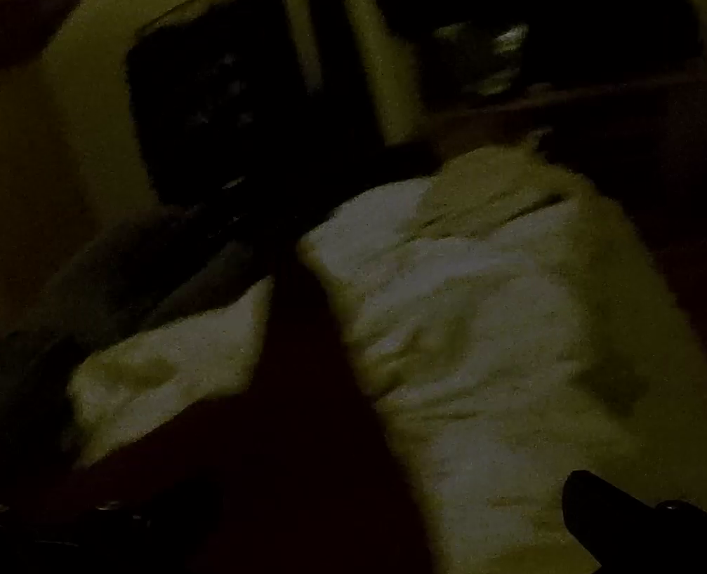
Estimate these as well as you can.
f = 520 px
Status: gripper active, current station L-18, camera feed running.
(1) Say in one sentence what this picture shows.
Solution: A dim, blurry view shows crumpled pale cloth on a dark reddish surface, with dark objects behind it.
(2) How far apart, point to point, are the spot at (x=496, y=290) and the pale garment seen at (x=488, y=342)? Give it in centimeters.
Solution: approximately 7 cm
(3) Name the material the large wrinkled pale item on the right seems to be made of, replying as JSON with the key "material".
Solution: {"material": "fabric"}
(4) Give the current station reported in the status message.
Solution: The current station is L-18.
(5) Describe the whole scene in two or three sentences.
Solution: The scene is dark and blurred, with a large wrinkled pale cloth on the right and a smaller pale piece on the left, over a dark reddish surface. A dark, upright object stands near the top left in front of a yellowish background. Black parts, probably of the gripper, poke in at the bottom edge.
